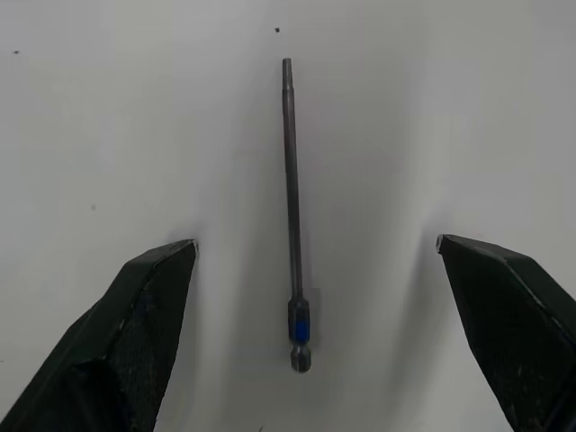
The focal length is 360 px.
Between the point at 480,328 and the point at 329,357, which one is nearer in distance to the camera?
the point at 480,328

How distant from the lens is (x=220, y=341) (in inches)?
4.43

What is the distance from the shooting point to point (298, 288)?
0.369ft

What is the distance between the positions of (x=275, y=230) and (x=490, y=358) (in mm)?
63

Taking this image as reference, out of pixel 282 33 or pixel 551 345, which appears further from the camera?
pixel 282 33

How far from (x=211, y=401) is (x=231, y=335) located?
2.5cm

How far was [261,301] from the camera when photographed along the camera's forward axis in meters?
0.112

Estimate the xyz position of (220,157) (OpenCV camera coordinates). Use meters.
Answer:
(-0.018, -0.017, 0.103)

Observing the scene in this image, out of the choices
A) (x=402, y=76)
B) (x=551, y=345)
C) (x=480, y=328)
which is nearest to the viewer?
(x=551, y=345)

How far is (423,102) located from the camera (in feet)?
0.357

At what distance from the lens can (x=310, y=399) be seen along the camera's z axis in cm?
12.1

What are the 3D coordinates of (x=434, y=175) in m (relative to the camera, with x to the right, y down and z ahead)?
(0.049, -0.013, 0.113)

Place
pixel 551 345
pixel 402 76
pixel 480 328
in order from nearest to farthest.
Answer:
pixel 551 345, pixel 480 328, pixel 402 76

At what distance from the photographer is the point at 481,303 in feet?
0.265

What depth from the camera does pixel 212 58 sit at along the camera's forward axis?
98 mm

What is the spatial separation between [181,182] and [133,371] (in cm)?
5.4

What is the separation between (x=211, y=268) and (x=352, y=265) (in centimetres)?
4.4

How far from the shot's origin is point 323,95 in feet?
0.340

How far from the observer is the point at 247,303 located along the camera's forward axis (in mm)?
112

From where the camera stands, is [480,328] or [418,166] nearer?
[480,328]

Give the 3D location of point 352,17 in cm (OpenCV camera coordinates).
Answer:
(2.0, -5.7, 10.1)

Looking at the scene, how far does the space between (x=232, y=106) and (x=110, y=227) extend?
1.96 inches

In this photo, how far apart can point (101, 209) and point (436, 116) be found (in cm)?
10.5
